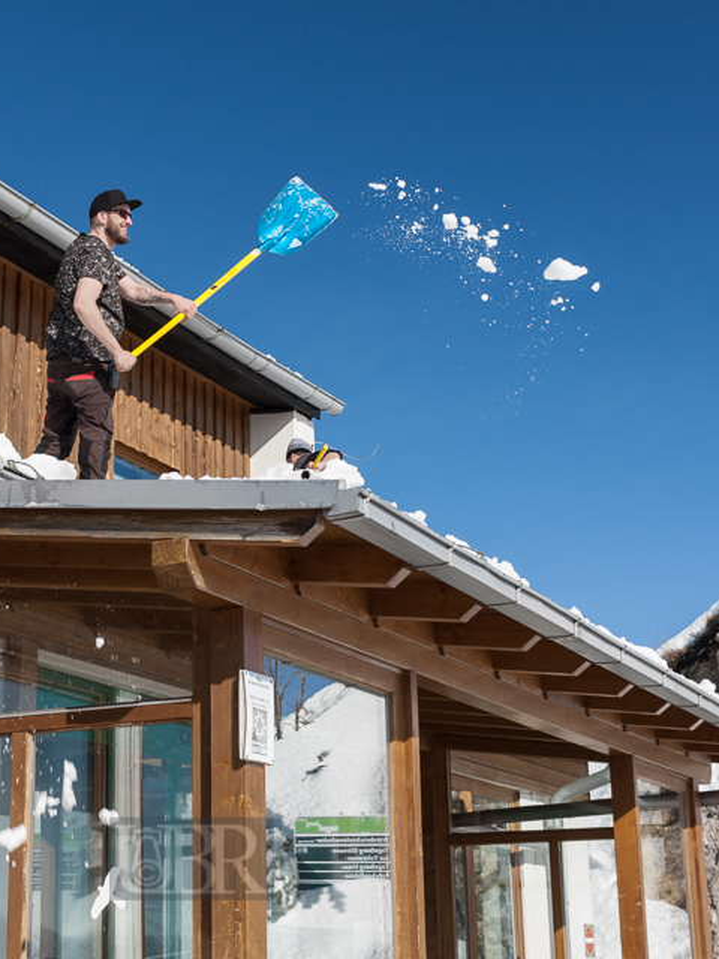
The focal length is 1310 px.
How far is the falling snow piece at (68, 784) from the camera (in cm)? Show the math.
Opposite edges: (69, 760), (68, 810)
True size ≈ 19.1 cm
Size in the image = sqrt((69 - 68)^2 + (810 - 760)^2) = 50 px
Depth = focal length * true size / size in the image = 1310 * 19.1 / 50 = 500.4 cm
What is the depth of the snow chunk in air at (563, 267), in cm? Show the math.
Opposite edges: (544, 270), (588, 271)
True size ≈ 22.7 cm
Size in the image = sqrt((588 - 544)^2 + (271 - 270)^2) = 44 px
Depth = focal length * true size / size in the image = 1310 * 22.7 / 44 = 675.8 cm
